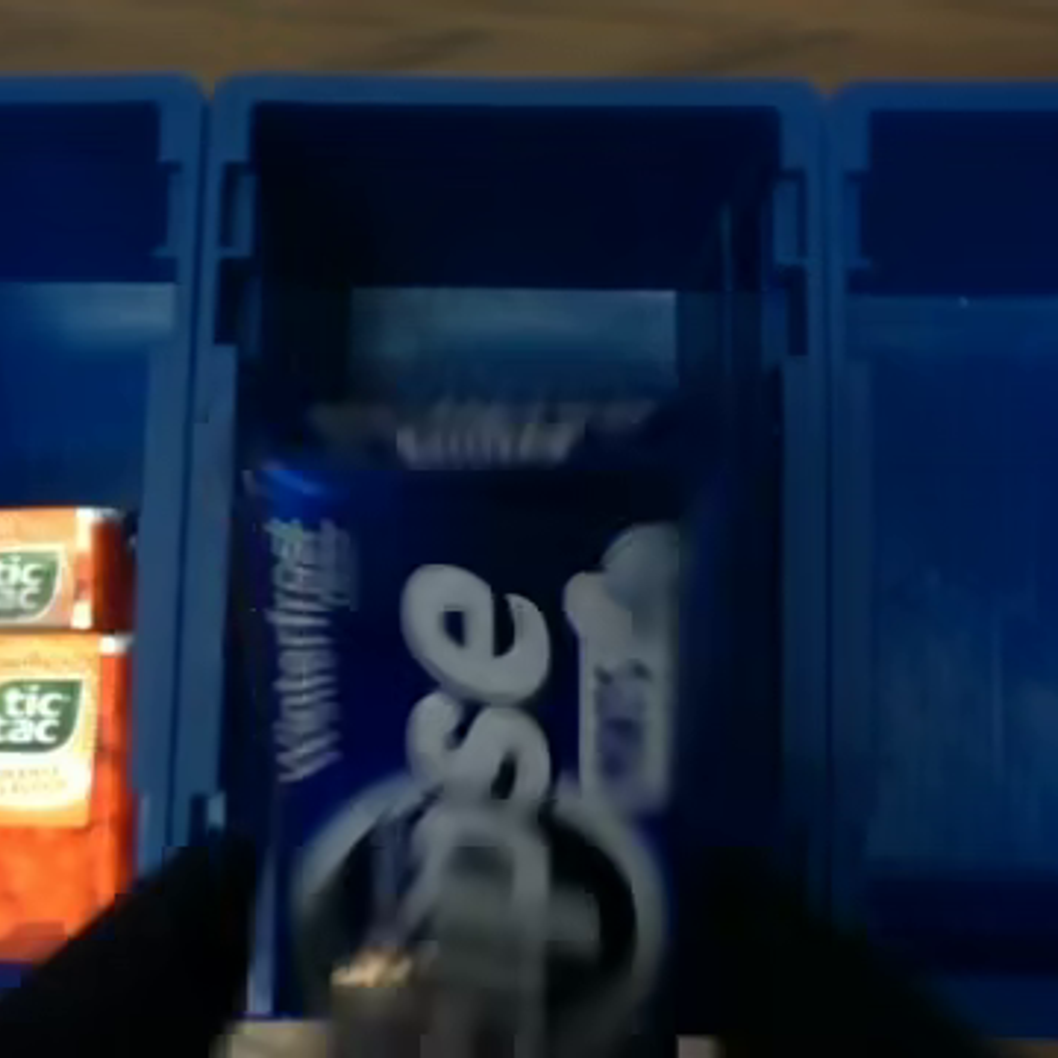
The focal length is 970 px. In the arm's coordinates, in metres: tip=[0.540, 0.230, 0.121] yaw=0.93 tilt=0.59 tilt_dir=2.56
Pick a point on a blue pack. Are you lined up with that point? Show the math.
Blue pack: pixel (492, 768)
Spot straight below the gripper: (488, 833)
Error right in the image ≈ 0.000 m
Error up in the image ≈ 0.009 m
Image right, in the arm's axes = (cos(yaw), sin(yaw)) = (cos(0.93), sin(0.93)) = (0.598, 0.802)
Image up, in the arm's axes = (-sin(yaw), cos(yaw)) = (-0.802, 0.598)
Move = error right × image right + error up × image up = 0.000 × (0.598, 0.802) + 0.009 × (-0.802, 0.598) = (-0.007, 0.005) m
Goal = tip + move = (0.540, 0.230) + (-0.007, 0.005) = (0.533, 0.235) m
Distance to move = √((-0.007)² + 0.005²) = 0.009 m
Lined up (within 0.02 m)? 0.009 < 0.02, so yes
